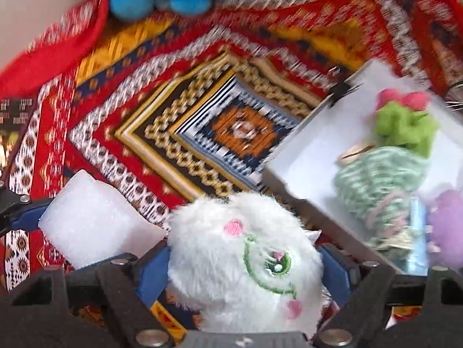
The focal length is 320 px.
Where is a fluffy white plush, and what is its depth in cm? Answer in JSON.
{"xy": [236, 249], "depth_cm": 11.4}
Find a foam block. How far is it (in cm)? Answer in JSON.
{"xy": [89, 224], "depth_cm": 14.7}
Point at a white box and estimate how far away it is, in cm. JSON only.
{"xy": [304, 160], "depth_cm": 30.3}
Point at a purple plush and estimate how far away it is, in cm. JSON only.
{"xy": [453, 228], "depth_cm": 23.7}
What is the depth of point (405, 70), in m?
0.399
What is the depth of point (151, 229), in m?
0.162
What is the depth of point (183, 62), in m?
0.365
